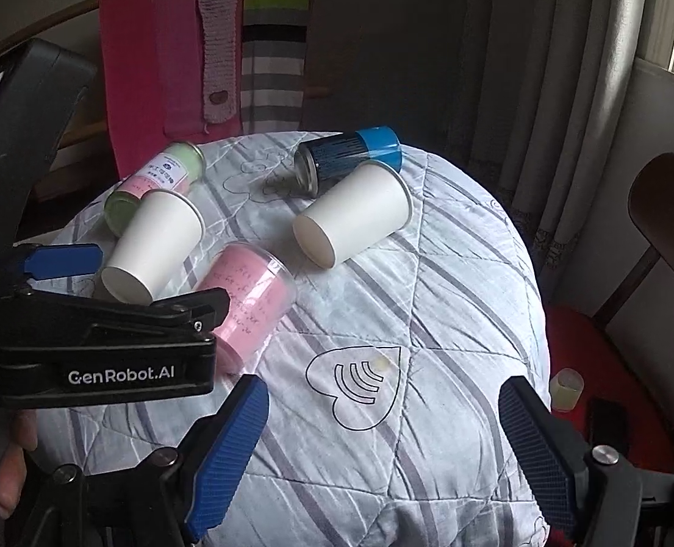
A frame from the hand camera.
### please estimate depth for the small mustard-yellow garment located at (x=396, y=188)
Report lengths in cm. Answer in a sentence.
There isn't a small mustard-yellow garment in this view.

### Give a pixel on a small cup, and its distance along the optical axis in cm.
(x=565, y=388), 47.2cm

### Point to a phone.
(x=607, y=421)

